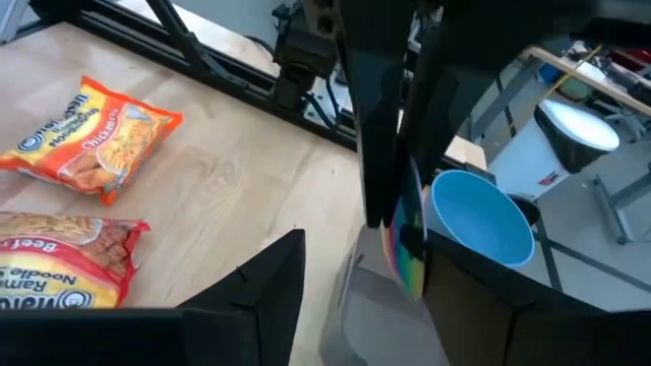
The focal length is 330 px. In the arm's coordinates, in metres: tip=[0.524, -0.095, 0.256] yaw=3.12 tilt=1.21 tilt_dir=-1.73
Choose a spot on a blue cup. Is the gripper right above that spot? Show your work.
Blue cup: pixel (478, 220)
Going straight down, the gripper lands at: (359, 240)
Gap right in the picture: about 0.284 m
Gap up in the picture: about 0.243 m
Picture right, in the arm's axes = (cos(yaw), sin(yaw)) = (cos(3.12), sin(3.12)) = (-1.000, 0.022)
Picture up, in the arm's axes = (-sin(yaw), cos(yaw)) = (-0.022, -1.000)
Move = gap right * picture right + gap up * picture up = 0.284 * (-1.000, 0.022) + 0.243 * (-0.022, -1.000) = (-0.289, -0.237) m
Target = tip + move = (0.524, -0.095) + (-0.289, -0.237) = (0.235, -0.332) m
Length of the move = sqrt((-0.289)^2 + (-0.237)^2) = 0.374 m
Lined up (within 0.02 m)? 0.374 >= 0.02, so no
